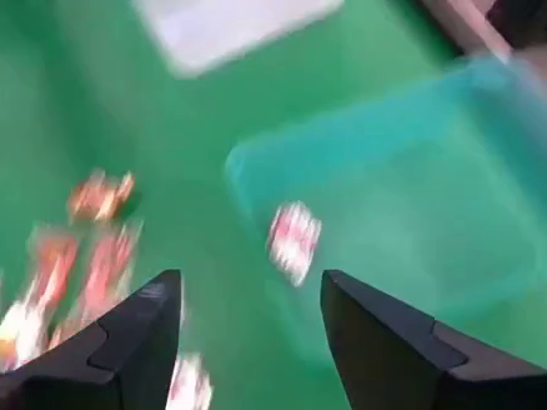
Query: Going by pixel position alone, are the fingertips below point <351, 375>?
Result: no
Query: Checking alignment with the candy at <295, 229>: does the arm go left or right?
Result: right
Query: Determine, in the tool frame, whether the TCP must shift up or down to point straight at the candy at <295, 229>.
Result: down
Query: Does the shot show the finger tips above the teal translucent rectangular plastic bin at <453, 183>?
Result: no
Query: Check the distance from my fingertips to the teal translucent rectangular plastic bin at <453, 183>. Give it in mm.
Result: 226 mm
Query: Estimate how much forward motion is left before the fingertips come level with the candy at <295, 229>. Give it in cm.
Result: 15.5 cm
